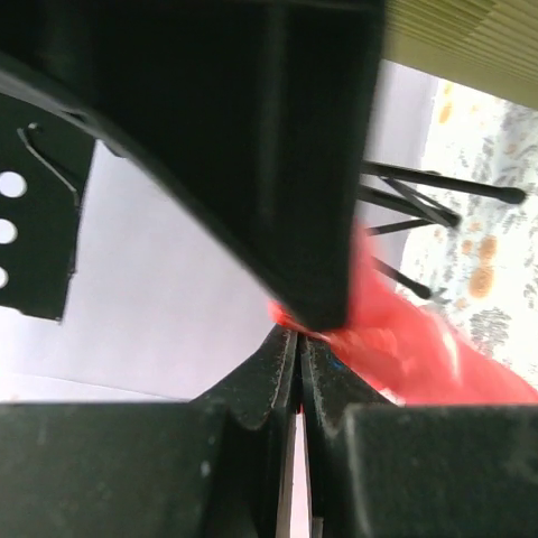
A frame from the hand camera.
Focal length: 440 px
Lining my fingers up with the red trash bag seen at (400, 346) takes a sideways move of 4 cm to the right.
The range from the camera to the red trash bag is 17 cm.
